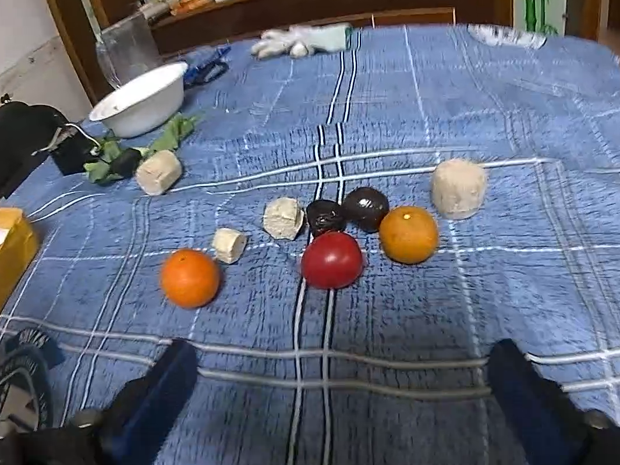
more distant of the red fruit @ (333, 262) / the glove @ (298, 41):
the glove
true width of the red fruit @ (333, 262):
1.3in
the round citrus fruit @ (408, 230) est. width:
1.2in
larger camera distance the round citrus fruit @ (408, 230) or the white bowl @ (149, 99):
the white bowl
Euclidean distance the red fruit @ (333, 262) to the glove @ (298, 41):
16.8in
